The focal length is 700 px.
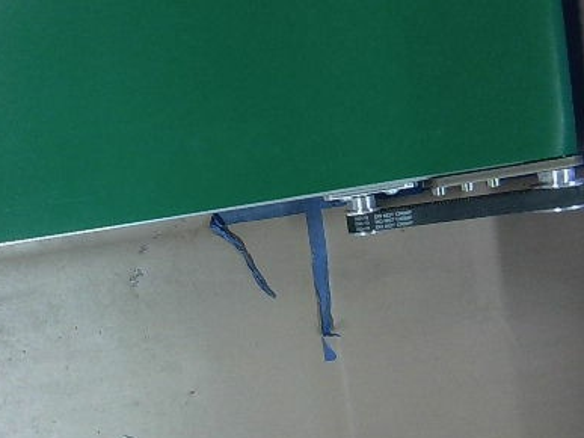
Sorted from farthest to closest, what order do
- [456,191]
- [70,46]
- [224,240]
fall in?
[224,240], [456,191], [70,46]

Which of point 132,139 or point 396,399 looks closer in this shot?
point 132,139

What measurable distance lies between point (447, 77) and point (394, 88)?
1.07 inches

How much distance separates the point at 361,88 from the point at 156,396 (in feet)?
0.771

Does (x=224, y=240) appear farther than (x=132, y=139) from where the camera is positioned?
Yes

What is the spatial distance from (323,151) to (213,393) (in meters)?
0.182

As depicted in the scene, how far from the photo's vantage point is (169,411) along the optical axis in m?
0.448

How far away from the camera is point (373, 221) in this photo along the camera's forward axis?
396 mm

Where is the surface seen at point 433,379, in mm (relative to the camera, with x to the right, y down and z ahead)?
(91, 104, 455)

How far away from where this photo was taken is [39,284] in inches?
17.24

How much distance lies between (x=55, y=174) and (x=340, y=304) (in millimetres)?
195

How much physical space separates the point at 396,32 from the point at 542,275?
0.619ft

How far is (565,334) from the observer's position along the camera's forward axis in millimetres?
457

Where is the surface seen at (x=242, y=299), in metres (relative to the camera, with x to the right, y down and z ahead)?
(-0.032, 0.052, 0.445)

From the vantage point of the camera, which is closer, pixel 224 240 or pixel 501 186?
pixel 501 186

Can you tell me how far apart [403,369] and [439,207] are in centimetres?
12.4

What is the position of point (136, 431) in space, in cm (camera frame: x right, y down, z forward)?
(-10.2, 14.0, 44.7)

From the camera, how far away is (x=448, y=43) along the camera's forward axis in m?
0.367

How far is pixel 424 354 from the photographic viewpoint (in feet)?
1.487

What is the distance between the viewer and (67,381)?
443 millimetres

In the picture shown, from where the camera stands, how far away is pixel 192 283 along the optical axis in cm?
44.3

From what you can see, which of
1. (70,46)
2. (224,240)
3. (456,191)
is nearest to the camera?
(70,46)

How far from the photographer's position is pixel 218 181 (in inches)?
14.38
